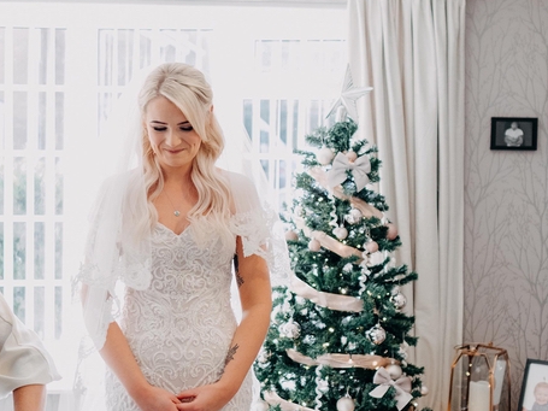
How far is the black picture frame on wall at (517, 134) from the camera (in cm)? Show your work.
Edge pixels: (490, 134), (537, 134)
Actual span ~ 21.0 cm
Apparent span = 537 - 490 = 47 px
Focal length ~ 850 px
Depth = focal length * actual span / apparent span = 850 * 21.0 / 47 = 379.8 cm
